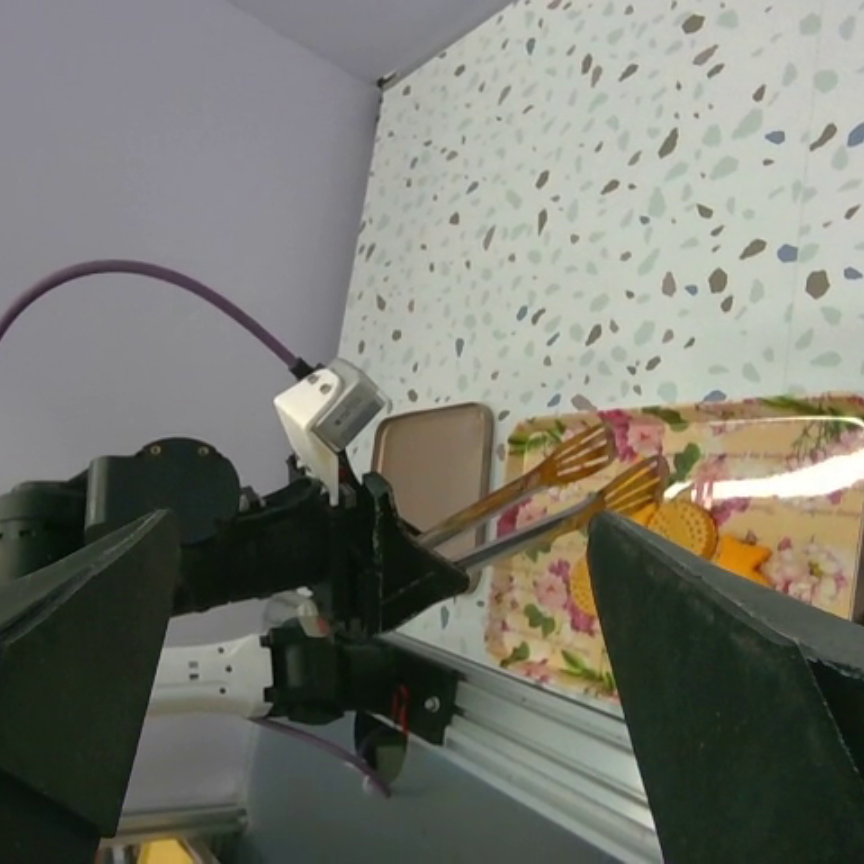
1. Should someone who says the orange cookie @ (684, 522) appears left of the gripper in the wrist camera view be corrected?
Yes
2. Hit the orange cookie from its left side, as seen in the image: would it move toward the picture's middle?
No
